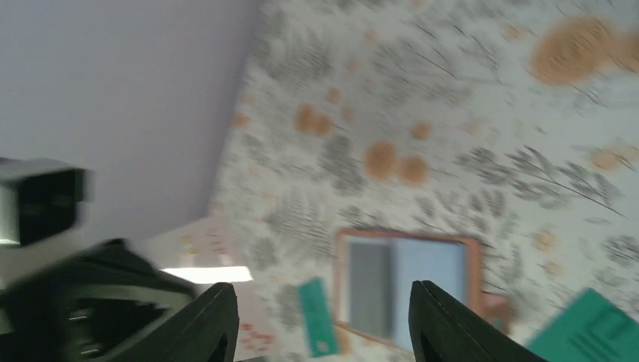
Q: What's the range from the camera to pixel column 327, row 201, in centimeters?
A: 38.7
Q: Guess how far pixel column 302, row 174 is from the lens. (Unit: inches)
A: 16.8
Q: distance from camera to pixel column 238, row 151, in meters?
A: 0.571
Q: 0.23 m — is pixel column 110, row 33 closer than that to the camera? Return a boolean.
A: false
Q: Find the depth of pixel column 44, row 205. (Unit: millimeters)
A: 184
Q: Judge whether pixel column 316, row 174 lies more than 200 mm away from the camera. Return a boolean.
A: true
